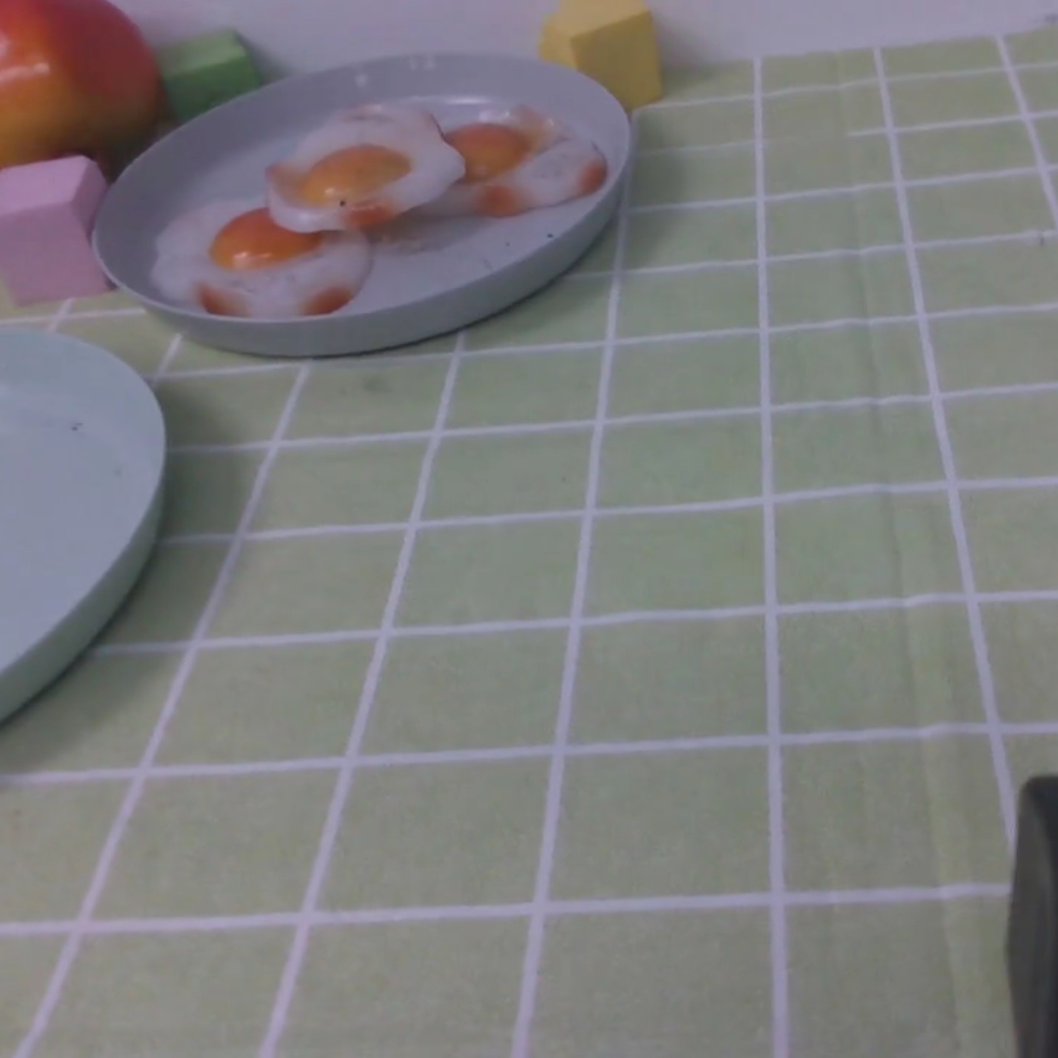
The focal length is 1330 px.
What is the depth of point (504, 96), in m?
0.536
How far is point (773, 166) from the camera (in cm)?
49.1
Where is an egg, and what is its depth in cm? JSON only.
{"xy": [238, 266], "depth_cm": 46.4}
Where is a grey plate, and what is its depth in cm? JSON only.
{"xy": [473, 266], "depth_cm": 45.7}
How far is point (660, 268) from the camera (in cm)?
44.8
